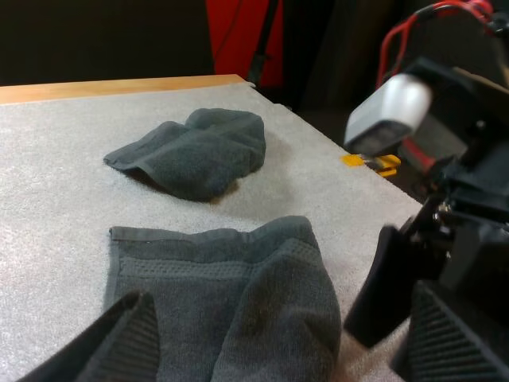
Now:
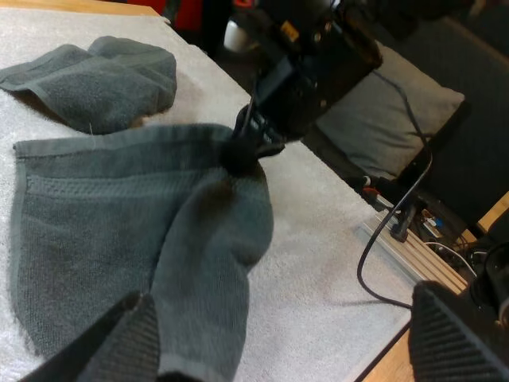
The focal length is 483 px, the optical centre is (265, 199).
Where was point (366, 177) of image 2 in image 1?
hidden
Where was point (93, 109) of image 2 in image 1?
[193, 178]
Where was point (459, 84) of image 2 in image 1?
out of view
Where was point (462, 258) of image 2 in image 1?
out of view
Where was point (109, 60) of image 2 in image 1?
[204, 131]
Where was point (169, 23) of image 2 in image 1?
[254, 87]
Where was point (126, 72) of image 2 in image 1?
[219, 140]
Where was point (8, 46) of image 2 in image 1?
[117, 130]
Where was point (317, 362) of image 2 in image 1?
out of view
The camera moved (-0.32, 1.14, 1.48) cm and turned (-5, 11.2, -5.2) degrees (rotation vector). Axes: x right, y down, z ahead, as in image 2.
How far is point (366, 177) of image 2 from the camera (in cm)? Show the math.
In image 1: hidden, so can't triangulate
Estimated depth ≈ 121.7 cm
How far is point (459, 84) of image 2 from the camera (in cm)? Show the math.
In image 1: out of view, so can't triangulate
Estimated depth ≈ 120.8 cm
